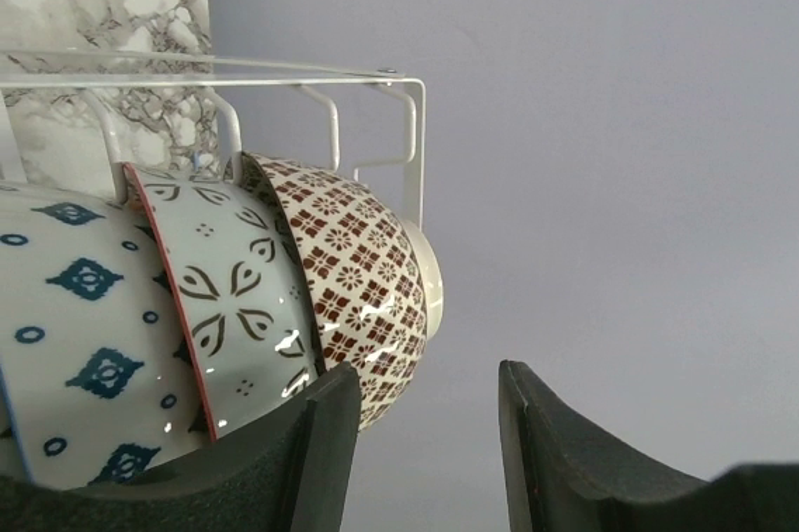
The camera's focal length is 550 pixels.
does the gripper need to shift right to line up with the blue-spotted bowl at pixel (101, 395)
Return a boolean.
false
